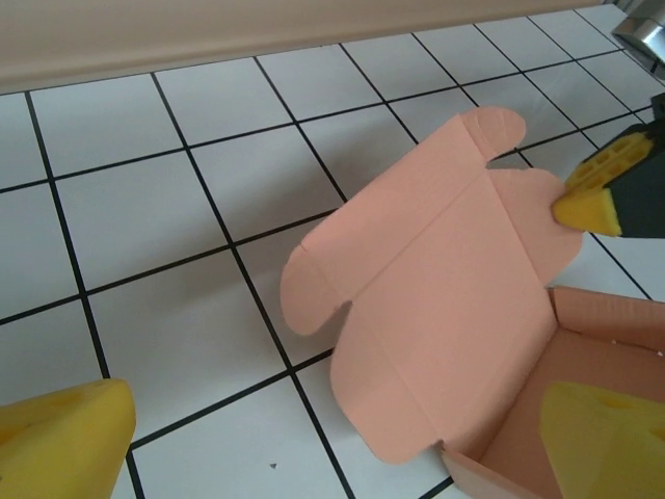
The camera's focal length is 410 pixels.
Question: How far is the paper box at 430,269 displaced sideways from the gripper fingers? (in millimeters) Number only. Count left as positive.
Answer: -54

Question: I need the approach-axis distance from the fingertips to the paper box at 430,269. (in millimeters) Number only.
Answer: 136

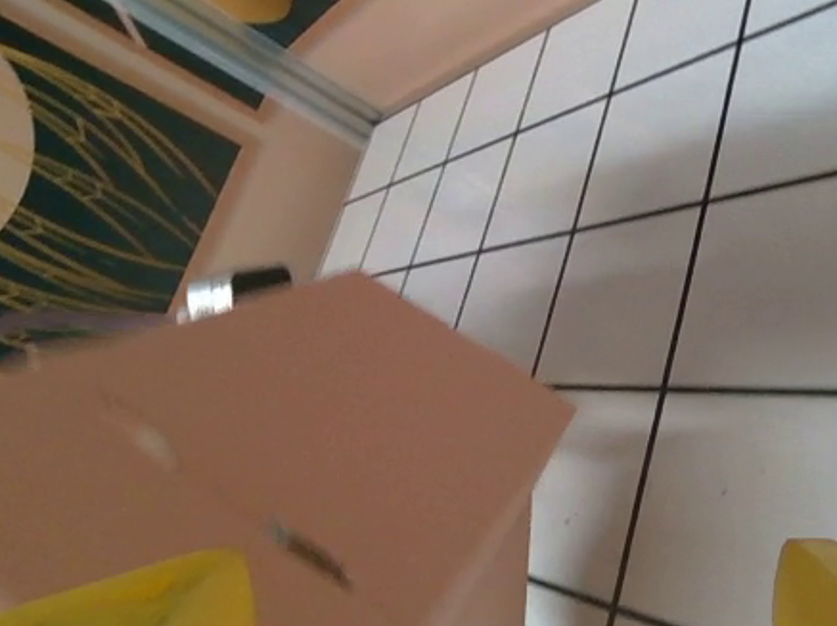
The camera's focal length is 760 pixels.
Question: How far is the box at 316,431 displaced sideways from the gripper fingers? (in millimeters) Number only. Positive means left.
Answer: +45

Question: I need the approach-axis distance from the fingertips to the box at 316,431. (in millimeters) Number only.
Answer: 83

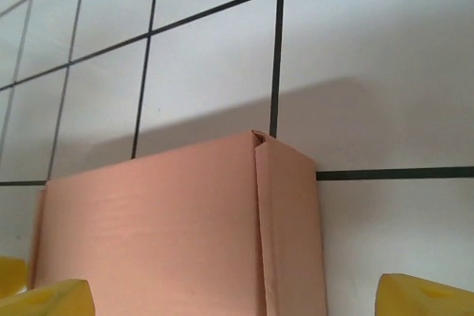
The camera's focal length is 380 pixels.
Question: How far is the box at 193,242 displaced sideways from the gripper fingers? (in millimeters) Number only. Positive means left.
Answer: +14

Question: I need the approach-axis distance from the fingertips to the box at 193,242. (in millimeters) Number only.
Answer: 44

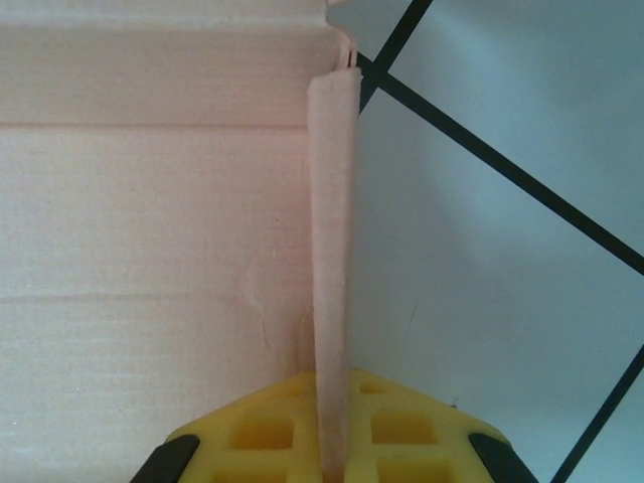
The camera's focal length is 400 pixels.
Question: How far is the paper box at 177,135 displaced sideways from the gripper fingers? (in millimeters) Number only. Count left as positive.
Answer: +33

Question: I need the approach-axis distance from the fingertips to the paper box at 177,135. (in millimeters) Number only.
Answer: 20

